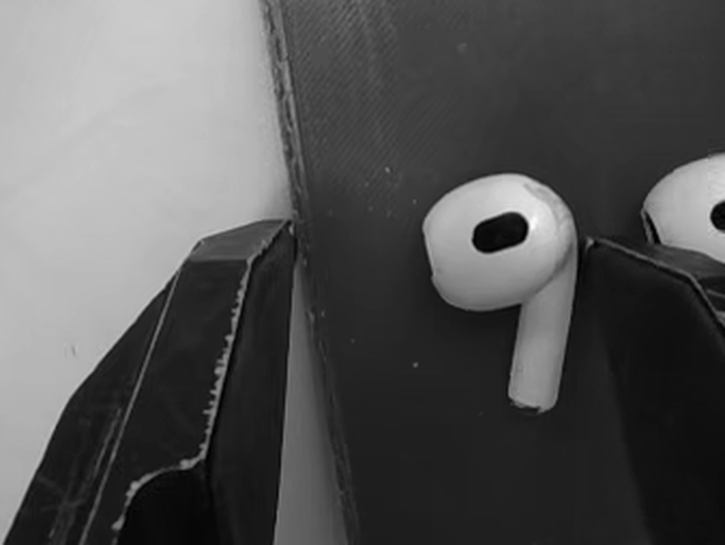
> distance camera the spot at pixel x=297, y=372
approx. 4.3 in
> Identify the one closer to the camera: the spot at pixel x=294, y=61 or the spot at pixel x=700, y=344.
the spot at pixel x=700, y=344
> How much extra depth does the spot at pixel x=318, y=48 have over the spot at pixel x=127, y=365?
approx. 1.3 in
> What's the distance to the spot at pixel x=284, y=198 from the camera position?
approx. 4.1 in
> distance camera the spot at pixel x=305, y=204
approx. 4.1 in
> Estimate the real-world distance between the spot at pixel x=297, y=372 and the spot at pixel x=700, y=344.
approx. 2.0 in
